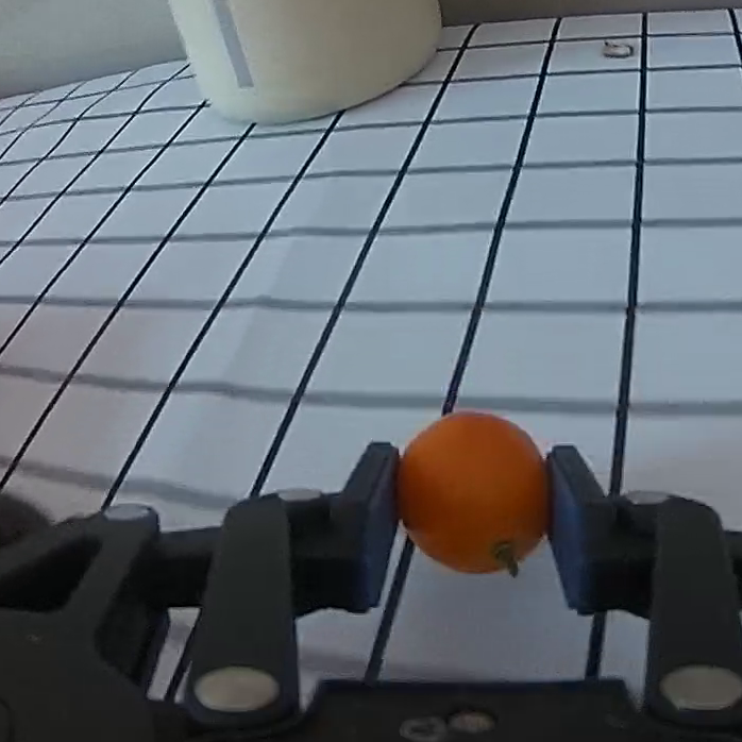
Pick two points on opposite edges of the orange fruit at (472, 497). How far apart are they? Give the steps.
Real span ≈ 2.8 cm
Endpoints: (469, 572), (476, 413)
Span in the image = √((476 - 469)² + (572 - 413)²) = 159 px
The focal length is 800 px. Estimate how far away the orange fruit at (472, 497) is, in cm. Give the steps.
Depth = focal length × real span / span in the image = 800 × 2.8 / 159 = 14.1 cm
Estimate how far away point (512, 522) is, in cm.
12.8
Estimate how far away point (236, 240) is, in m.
0.299
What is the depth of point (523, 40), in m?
0.396
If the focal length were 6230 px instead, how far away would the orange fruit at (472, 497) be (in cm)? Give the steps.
Depth = focal length × real span / span in the image = 6230 × 2.8 / 159 = 109.7 cm
